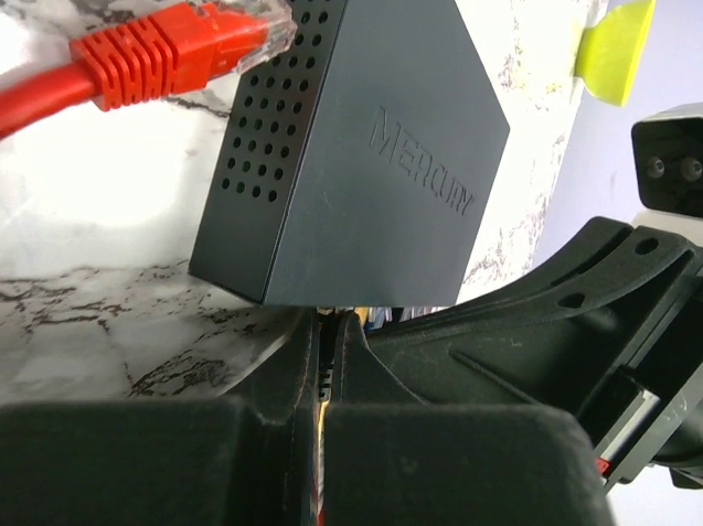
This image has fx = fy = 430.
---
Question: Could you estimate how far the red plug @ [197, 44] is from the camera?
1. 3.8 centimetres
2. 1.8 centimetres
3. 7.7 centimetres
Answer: 3

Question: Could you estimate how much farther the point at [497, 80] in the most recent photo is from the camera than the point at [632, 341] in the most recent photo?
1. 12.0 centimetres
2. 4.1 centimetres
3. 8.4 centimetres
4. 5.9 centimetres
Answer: 1

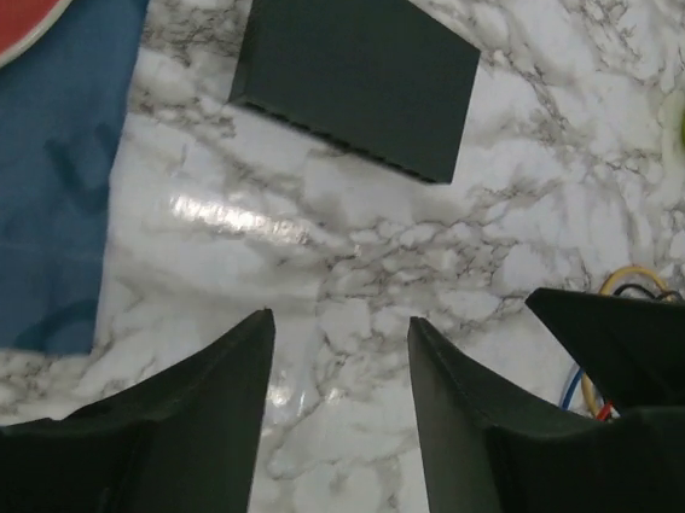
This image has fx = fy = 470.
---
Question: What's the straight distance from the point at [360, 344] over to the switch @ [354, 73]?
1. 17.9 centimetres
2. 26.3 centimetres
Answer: 1

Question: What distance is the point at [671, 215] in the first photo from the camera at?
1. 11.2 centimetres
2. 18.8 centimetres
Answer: 2

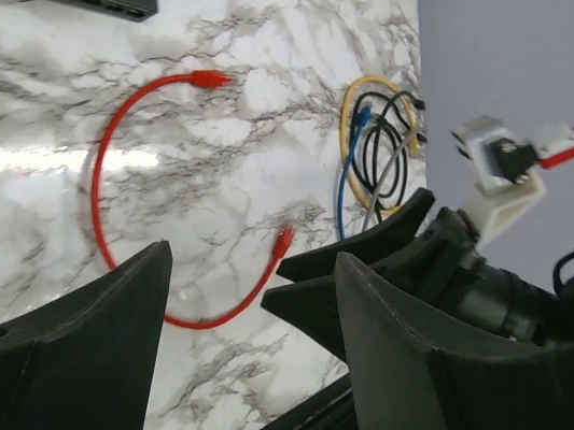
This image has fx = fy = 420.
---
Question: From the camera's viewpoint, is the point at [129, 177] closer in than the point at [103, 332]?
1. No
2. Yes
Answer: 1

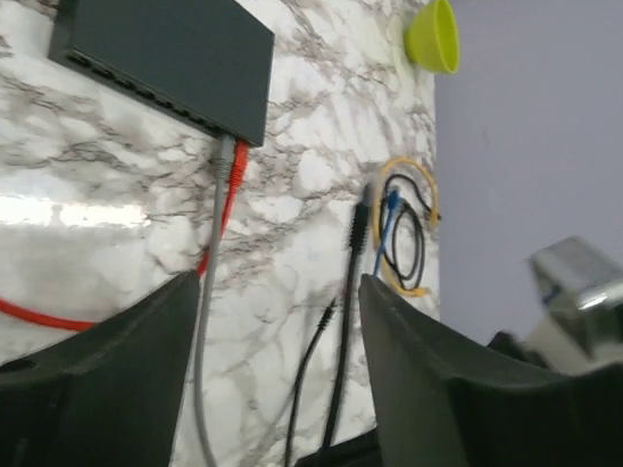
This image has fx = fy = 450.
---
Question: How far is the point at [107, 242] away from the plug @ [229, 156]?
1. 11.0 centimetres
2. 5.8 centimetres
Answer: 1

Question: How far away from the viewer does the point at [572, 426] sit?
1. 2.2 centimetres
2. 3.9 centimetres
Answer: 2

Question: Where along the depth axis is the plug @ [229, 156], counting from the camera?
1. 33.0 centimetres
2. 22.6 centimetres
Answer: 1

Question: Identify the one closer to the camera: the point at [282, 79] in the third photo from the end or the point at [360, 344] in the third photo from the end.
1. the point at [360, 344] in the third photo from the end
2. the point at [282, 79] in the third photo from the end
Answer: 2

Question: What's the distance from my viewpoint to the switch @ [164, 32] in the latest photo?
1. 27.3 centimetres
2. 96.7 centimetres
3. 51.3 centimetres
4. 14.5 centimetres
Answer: 1

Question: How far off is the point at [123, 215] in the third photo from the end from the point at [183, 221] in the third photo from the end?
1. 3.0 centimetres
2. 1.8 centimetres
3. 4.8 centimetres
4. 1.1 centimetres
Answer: 1

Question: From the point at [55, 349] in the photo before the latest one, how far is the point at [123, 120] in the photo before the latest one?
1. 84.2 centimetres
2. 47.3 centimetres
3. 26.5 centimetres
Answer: 3

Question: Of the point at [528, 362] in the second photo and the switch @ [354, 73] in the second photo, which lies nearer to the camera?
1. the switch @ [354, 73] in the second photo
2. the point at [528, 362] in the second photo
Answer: 1

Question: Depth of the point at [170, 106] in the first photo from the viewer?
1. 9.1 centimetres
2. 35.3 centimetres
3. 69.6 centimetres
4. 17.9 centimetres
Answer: 1

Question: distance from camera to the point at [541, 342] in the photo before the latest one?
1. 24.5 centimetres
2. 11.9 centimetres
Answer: 1

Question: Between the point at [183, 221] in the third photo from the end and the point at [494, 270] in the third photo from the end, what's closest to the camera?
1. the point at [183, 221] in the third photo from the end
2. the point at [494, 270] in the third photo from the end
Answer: 1

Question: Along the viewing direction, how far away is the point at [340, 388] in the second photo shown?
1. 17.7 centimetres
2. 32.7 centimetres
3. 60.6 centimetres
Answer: 2

